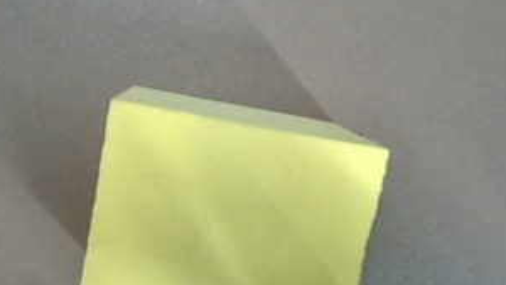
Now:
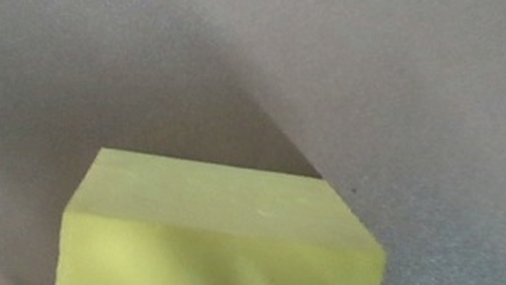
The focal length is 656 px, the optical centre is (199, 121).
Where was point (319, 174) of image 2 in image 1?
[329, 118]
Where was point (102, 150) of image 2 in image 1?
[134, 86]
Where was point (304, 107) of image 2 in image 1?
[317, 56]
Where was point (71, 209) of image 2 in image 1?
[116, 100]
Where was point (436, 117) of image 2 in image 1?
[435, 70]
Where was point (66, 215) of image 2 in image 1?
[112, 104]
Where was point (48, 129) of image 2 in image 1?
[86, 67]
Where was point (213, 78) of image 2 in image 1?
[236, 27]
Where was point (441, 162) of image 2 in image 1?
[439, 112]
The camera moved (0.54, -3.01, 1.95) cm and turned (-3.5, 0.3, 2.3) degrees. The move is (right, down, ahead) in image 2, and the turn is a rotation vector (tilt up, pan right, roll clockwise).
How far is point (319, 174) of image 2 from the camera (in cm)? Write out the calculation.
Match in image 1: (329, 118)
Lens distortion: small
Corrected for the turn = (329, 118) rotated by (3.5, -0.3, -2.3) degrees = (325, 73)
Shift in y = 73 - 174 = -101 px
Pixels from centre = 73 - 121 = -48 px
Depth = (focal length × move down - pixels from centre × move ahead) / shift = (656 × (-3.01) - (-48) × 1.95) / (-101) = (-1974.56 - (-93.6)) / (-101) = -1880.96 / (-101) = 18.6 cm
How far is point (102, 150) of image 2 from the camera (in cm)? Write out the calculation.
Match in image 1: (134, 86)
Lens distortion: small
Corrected for the turn = (134, 86) rotated by (3.5, -0.3, -2.3) degrees = (128, 48)
Shift in y = 48 - 150 = -102 px
Pixels from centre = 48 - 121 = -73 px
Depth = (focal length × move down - pixels from centre × move ahead) / shift = (656 × (-3.01) - (-73) × 1.95) / (-102) = (-1974.56 - (-142.35)) / (-102) = -1832.21 / (-102) = 18.0 cm
